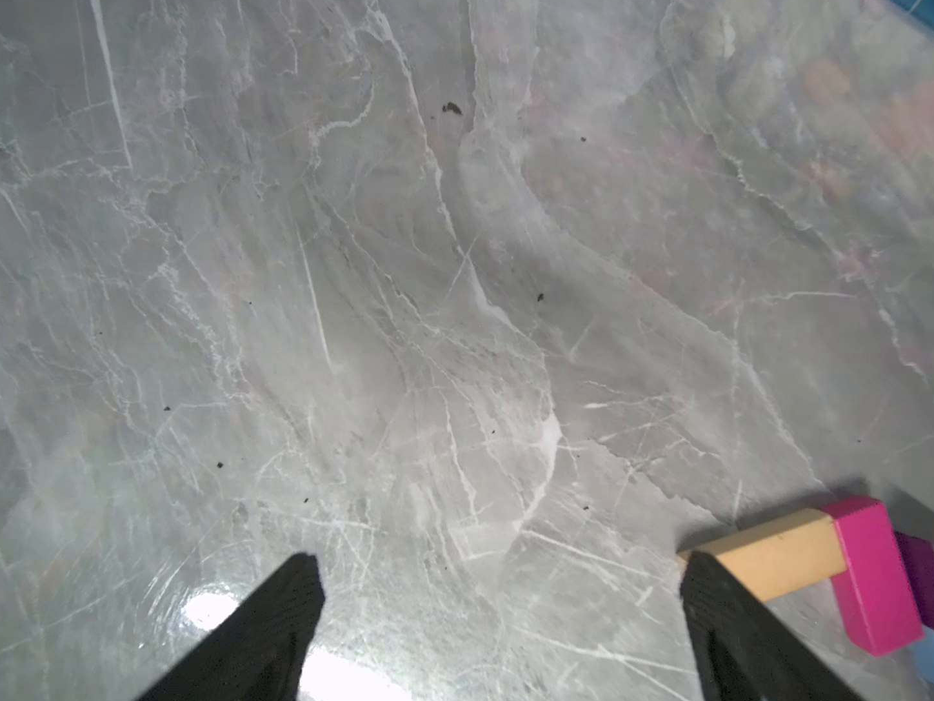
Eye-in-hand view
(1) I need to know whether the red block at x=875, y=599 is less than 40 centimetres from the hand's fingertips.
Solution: yes
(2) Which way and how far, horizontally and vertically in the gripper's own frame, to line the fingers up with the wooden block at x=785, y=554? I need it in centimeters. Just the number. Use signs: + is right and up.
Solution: (12.9, -9.3)
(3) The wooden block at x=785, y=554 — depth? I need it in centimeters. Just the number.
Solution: 20.4
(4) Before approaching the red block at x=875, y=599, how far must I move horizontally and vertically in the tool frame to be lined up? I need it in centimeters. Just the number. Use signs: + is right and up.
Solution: (17.3, -11.2)
